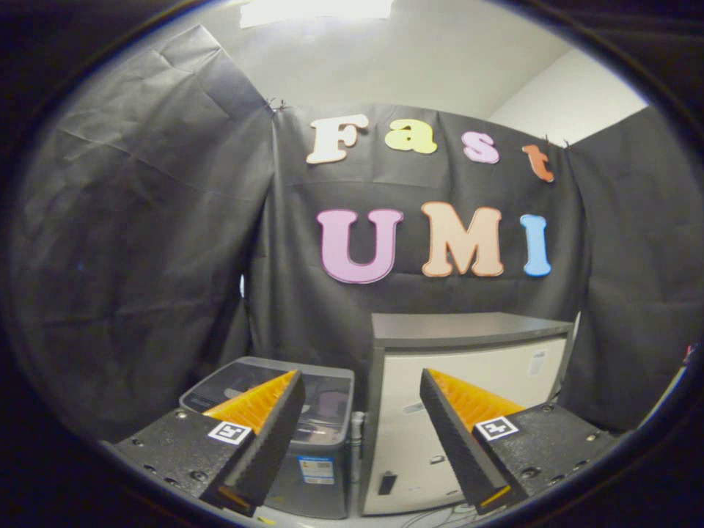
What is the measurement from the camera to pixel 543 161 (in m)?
0.81

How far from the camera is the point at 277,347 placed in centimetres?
86.5

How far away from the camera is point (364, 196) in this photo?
862mm

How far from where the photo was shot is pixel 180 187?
1.647ft

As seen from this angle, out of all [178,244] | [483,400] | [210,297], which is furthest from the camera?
[210,297]

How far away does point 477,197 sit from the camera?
2.689 ft

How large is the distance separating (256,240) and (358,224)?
1.269 feet

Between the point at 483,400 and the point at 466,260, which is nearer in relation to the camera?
the point at 483,400

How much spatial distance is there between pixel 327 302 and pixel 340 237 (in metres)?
0.28

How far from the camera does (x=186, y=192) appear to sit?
0.53 meters

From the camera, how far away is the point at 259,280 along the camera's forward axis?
836mm

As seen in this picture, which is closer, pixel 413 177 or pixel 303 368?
pixel 303 368

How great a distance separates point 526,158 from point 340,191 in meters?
0.92

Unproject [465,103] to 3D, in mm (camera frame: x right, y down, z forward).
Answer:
(887, -1535, 1370)

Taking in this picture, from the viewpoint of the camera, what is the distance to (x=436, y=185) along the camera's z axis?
0.84 meters

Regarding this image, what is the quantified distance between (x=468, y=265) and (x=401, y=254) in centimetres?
25.4

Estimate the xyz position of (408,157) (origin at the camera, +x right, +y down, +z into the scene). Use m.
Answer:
(0.220, -0.503, 0.873)

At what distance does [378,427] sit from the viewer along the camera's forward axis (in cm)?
29.4

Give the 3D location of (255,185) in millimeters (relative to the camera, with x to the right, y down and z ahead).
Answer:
(-367, -339, 815)

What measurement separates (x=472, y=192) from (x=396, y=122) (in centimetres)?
50.8

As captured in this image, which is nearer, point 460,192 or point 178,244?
point 178,244

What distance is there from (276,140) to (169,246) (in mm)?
747

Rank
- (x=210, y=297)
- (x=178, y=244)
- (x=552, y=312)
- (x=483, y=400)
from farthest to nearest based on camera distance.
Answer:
(x=552, y=312) > (x=210, y=297) > (x=178, y=244) > (x=483, y=400)
